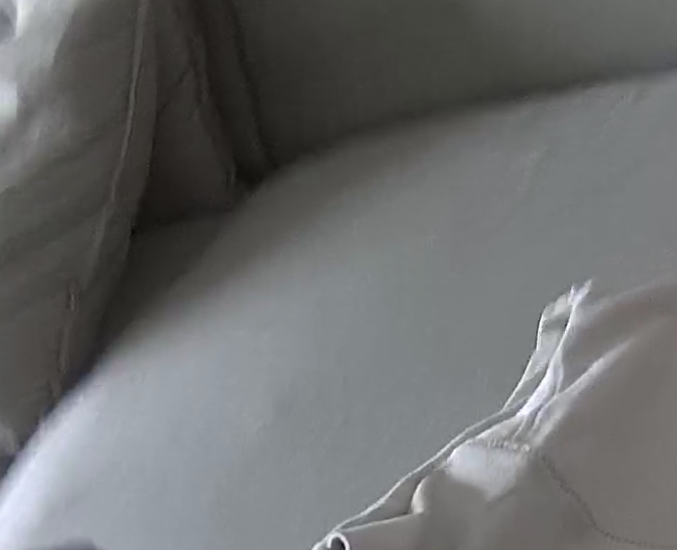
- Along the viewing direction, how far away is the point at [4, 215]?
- 67.5 centimetres
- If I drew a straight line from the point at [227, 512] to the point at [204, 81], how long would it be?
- 58.9 centimetres
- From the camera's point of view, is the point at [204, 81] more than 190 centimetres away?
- nope
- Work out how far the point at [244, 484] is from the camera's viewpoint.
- 36.3 centimetres
